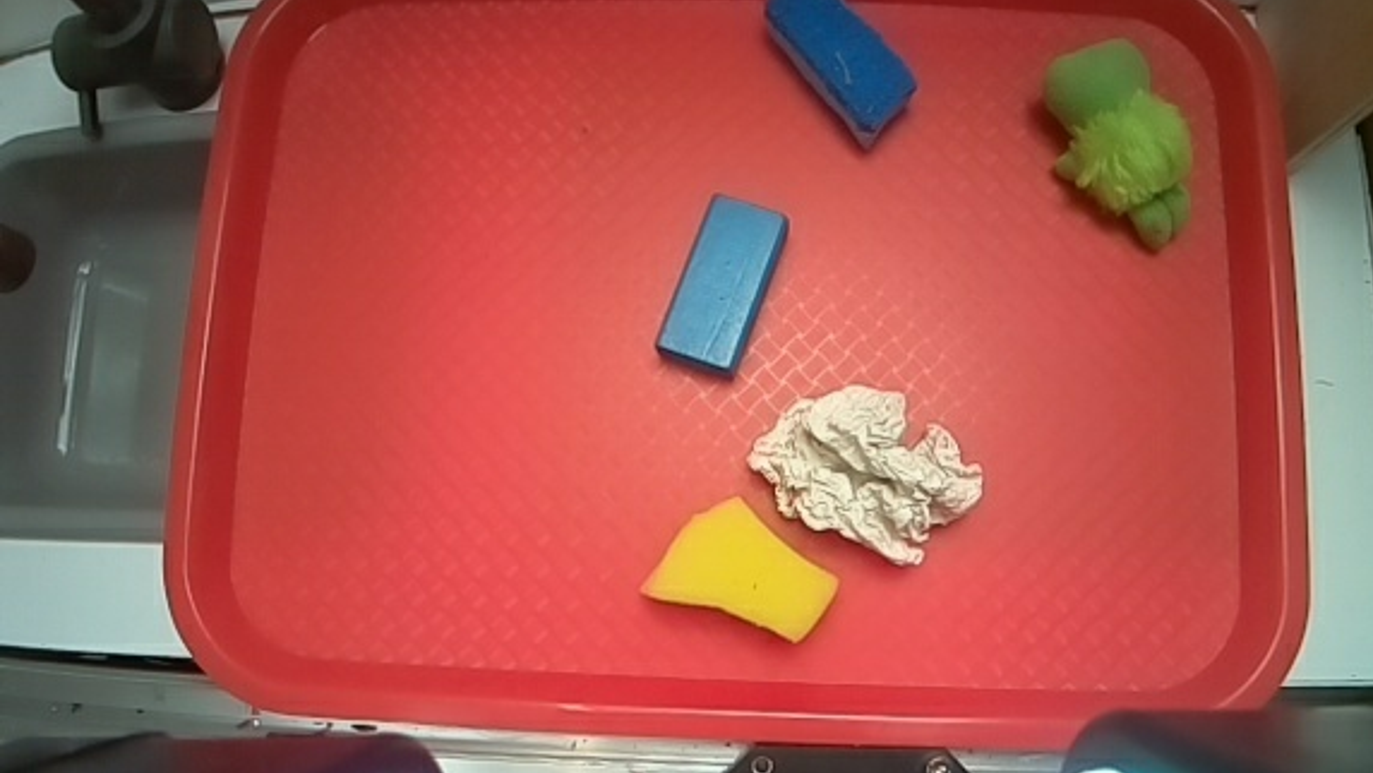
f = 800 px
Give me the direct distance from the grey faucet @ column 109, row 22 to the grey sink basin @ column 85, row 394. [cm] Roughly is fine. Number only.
17
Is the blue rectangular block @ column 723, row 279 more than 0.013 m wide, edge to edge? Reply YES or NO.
YES.
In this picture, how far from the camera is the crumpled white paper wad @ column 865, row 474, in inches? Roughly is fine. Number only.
11
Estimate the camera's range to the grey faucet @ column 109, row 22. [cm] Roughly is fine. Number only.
31
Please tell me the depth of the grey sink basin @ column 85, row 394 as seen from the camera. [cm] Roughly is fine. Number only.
34
